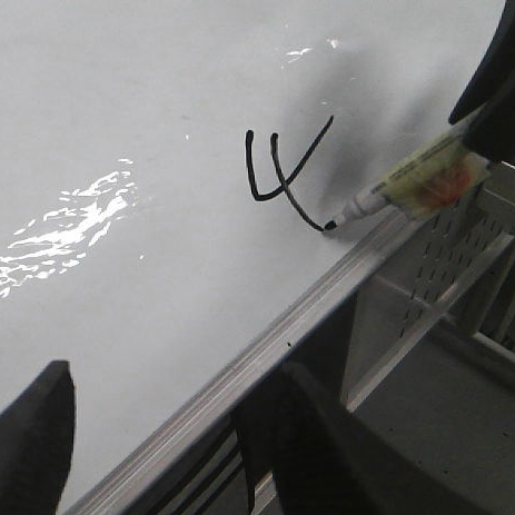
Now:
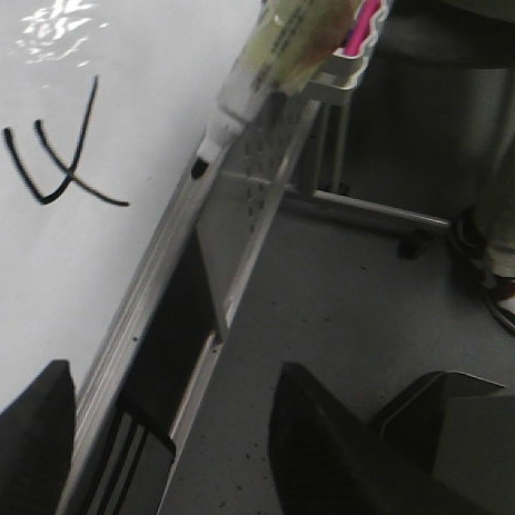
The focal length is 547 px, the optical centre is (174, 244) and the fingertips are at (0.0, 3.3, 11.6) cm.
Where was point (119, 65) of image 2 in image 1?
[353, 114]
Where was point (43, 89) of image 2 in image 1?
[288, 111]
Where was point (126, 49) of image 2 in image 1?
[363, 104]
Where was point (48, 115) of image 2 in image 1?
[285, 132]
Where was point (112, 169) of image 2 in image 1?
[318, 195]
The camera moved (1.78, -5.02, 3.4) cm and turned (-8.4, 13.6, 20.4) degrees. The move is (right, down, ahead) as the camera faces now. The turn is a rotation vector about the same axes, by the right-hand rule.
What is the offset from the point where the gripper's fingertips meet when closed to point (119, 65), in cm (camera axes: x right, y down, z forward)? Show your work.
In image 1: (353, 114)
Lens distortion: small
Without the rotation = (353, 114) rotated by (8.4, -13.6, -20.4) degrees = (155, 0)
Shift in y = 0 - 65 = -65 px
Pixels from centre = 0 - 244 = -244 px
Depth = (focal length × move down - pixels from centre × move ahead) / shift = (547 × (-5.02) - (-244) × 3.4) / (-65) = (-2745.94 - (-829.6)) / (-65) = -1916.34 / (-65) = 29.5 cm
Right of the camera = (x - centre x) × depth / focal length = (119 - 174) × 29.5 / 547 = -3.0 cm
Down from the camera = (y - centre y) × depth / focal length = (65 - 244) × 29.5 / 547 = -9.7 cm
Offset = (right, down, depth) - fingertips = (-3.0, -9.7, 29.5) - (0.0, 3.3, 11.6) = (-3.0, -13.0, 17.9) cm
Is that point where the fingertips would close? no
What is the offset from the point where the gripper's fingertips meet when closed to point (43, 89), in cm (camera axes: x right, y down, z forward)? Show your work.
In image 1: (288, 111)
Lens distortion: small
Without the rotation = (288, 111) rotated by (8.4, -13.6, -20.4) degrees = (91, 16)
Shift in y = 16 - 89 = -73 px
Pixels from centre = 16 - 244 = -228 px
Depth = (focal length × move down - pixels from centre × move ahead) / shift = (547 × (-5.02) - (-228) × 3.4) / (-73) = (-2745.94 - (-775.2)) / (-73) = -1970.74 / (-73) = 27.0 cm
Right of the camera = (x - centre x) × depth / focal length = (43 - 174) × 27.0 / 547 = -6.5 cm
Down from the camera = (y - centre y) × depth / focal length = (89 - 244) × 27.0 / 547 = -7.7 cm
Offset = (right, down, depth) - fingertips = (-6.5, -7.7, 27.0) - (0.0, 3.3, 11.6) = (-6.5, -11.0, 15.4) cm
Is that point where the fingertips would close? no
